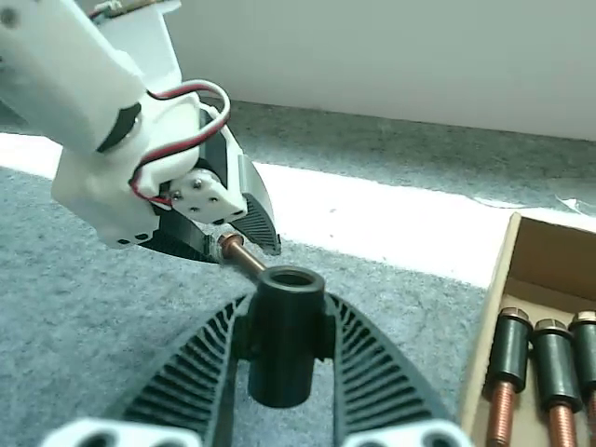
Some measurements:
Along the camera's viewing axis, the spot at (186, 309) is 27 cm out.
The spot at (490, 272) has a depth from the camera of 28 cm.
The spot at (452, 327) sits 25 cm from the camera.
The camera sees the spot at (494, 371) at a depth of 21 cm.
